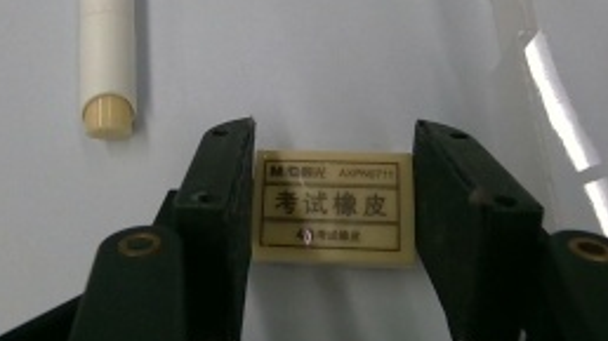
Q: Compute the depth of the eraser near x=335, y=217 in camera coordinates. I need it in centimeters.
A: Around 8.5 cm
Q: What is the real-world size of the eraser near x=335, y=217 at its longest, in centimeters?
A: Around 2.6 cm
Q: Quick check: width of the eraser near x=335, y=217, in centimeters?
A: Around 1.8 cm
